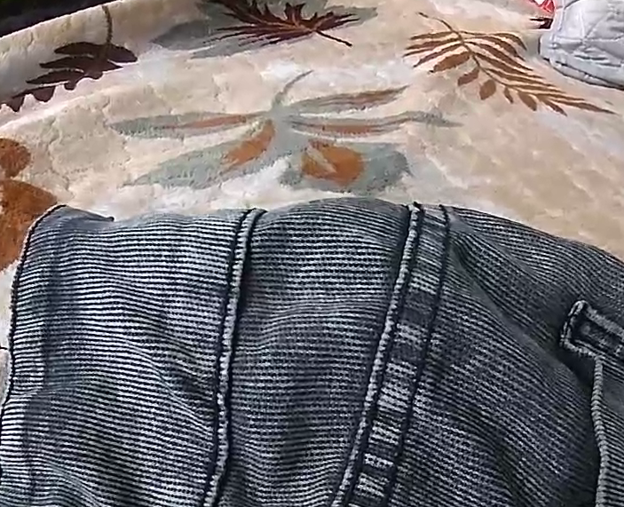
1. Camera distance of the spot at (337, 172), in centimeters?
24.4 centimeters
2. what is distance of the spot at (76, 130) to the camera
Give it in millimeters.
271 millimeters
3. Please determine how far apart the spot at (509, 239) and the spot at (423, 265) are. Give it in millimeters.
35 millimeters
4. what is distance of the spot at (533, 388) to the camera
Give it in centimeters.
10.2 centimeters
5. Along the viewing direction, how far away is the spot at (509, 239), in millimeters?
136 millimeters
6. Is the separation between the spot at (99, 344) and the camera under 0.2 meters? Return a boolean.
True
